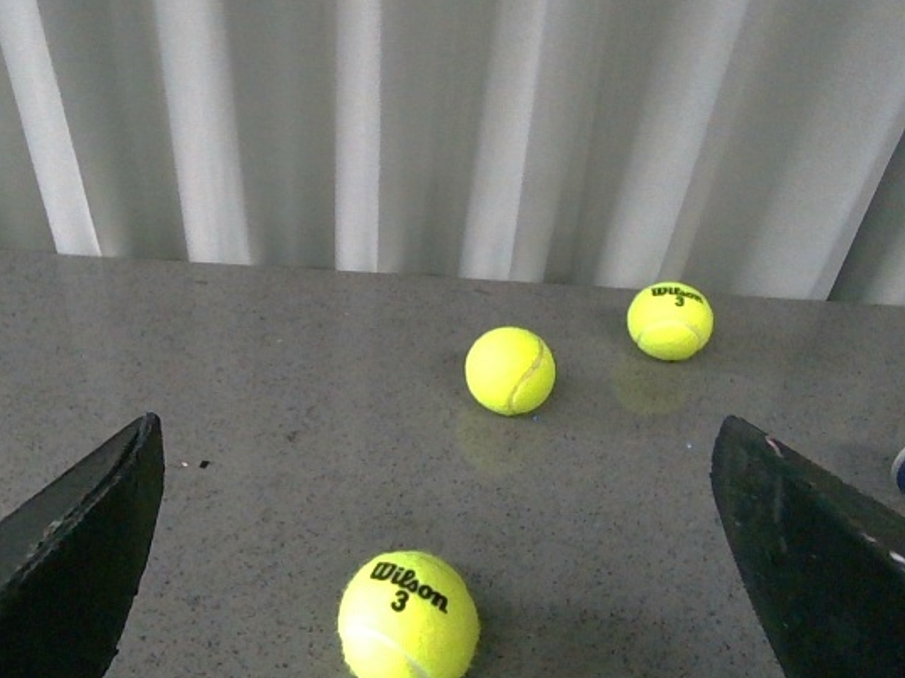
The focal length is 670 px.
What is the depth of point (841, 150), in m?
0.60
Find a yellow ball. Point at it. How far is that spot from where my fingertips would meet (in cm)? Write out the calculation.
Where the fingertips would meet: pixel (430, 444), depth ≈ 10.2 cm
Yellow ball: pixel (407, 621), depth ≈ 30.3 cm
Forward = object depth − fingertip depth = 30.3 − 10.2 = 20.1 cm
Right of the fingertips ≈ 0.8 cm
Down from the fingertips ≈ 12.3 cm
Straight-line distance = √(forward² + right² + down²) = √(20.1² + 0.8² + 12.3²) = 23.6 cm
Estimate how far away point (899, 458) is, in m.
0.46
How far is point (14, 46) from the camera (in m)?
0.59
